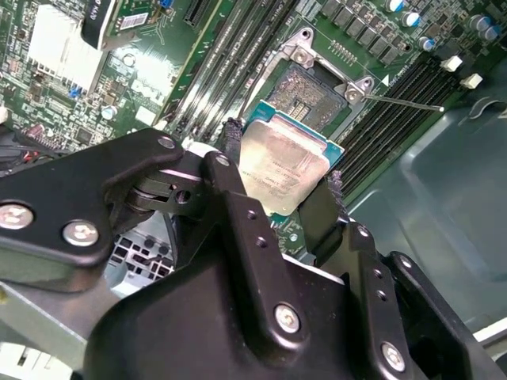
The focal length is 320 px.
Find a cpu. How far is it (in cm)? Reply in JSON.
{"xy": [280, 171], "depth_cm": 14.5}
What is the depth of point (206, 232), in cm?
9.2
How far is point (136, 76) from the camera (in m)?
0.228
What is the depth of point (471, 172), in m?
0.191
